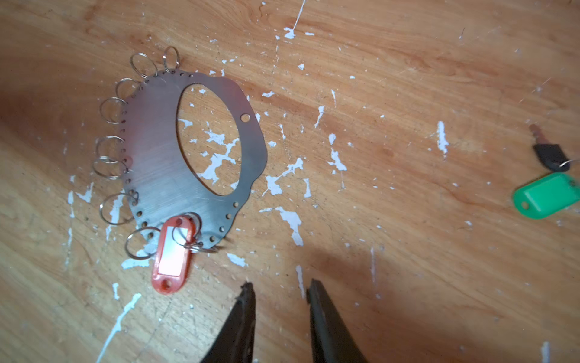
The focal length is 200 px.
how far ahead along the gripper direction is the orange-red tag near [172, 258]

42 millimeters

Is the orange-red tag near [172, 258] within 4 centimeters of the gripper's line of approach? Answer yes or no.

no

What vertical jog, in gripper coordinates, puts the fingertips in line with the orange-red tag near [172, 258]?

25 millimeters down

